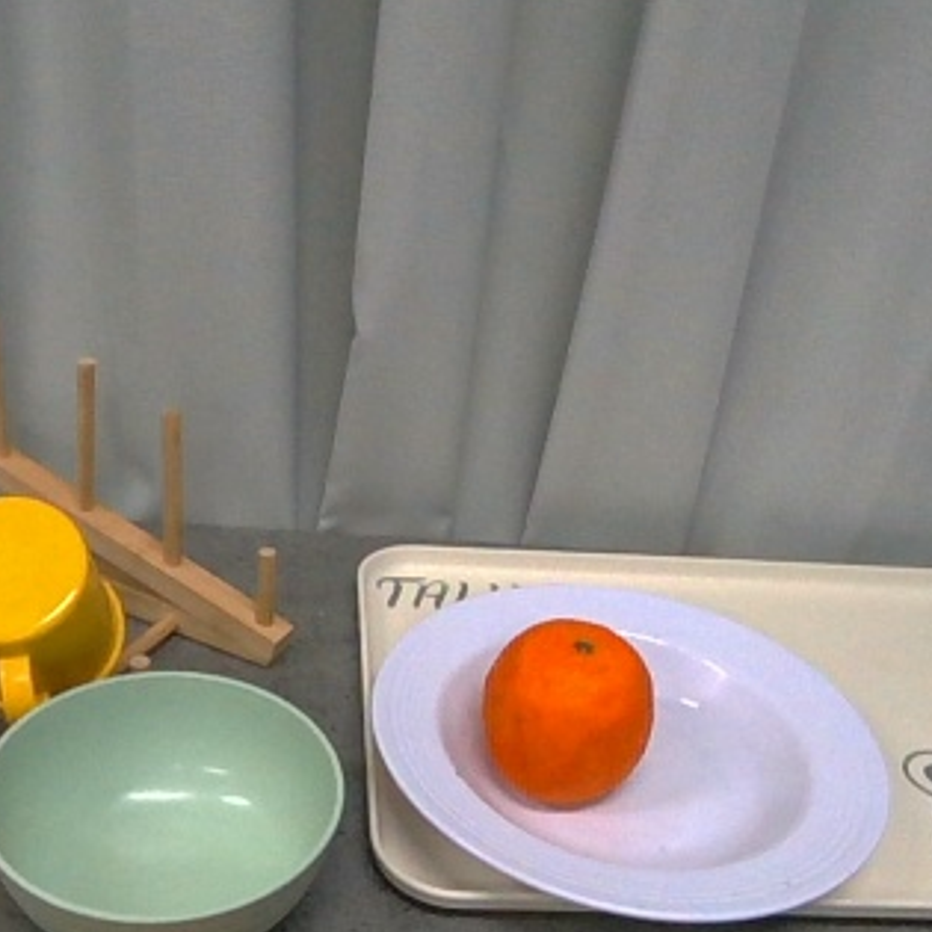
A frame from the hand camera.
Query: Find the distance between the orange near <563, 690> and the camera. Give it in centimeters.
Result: 48.9 cm
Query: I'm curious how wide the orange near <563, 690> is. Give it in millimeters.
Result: 71 mm
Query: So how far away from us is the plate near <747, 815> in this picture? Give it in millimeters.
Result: 532 mm
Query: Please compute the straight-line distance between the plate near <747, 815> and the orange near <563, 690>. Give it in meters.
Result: 0.116 m
